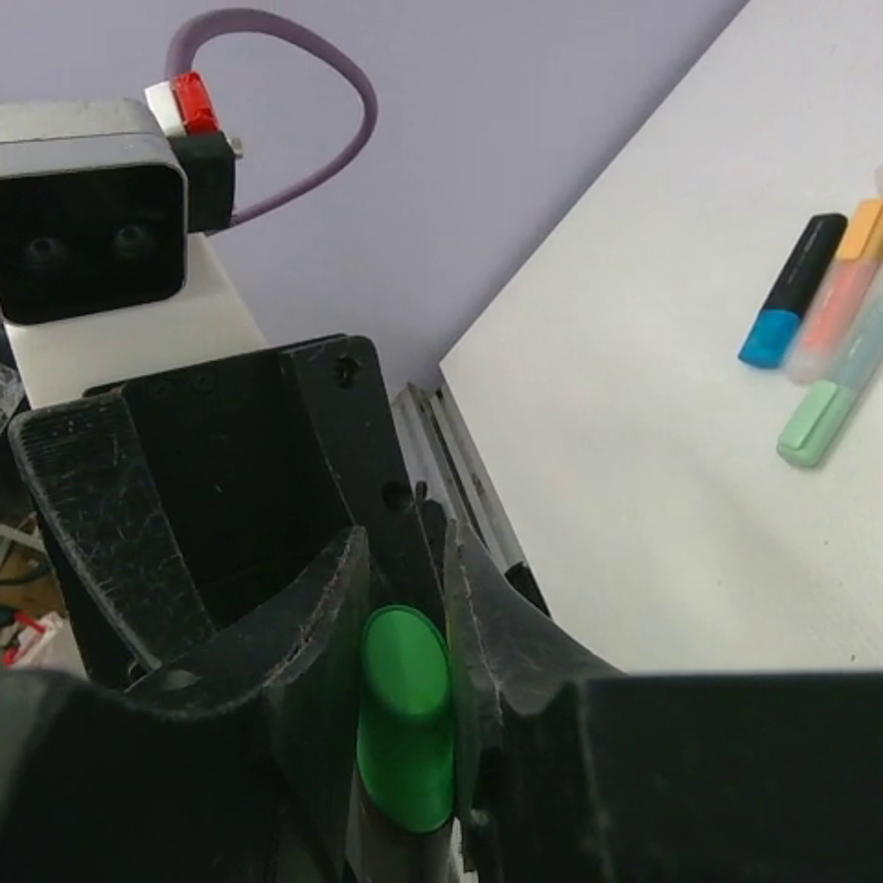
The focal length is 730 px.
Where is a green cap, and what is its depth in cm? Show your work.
Pixel: (407, 722)
Edges: (405, 607), (405, 828)
Size in pixels = 828 − 607 = 221 px
Actual size ≈ 3.5 cm
Depth = focal length × actual size ÷ size in pixels = 730 × 3.5 ÷ 221 = 11.6 cm
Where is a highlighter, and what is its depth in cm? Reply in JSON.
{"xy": [828, 403], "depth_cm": 37.6}
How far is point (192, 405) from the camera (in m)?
0.173
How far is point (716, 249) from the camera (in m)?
0.516
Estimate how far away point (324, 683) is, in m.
0.075
